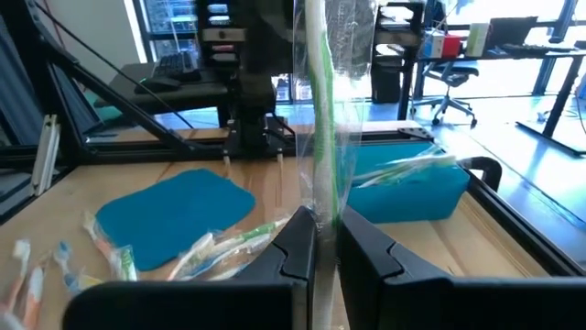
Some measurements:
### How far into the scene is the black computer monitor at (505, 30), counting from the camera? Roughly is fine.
about 206 centimetres

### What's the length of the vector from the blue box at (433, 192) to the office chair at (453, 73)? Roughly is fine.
about 290 centimetres

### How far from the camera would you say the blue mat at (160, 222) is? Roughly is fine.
about 43 centimetres

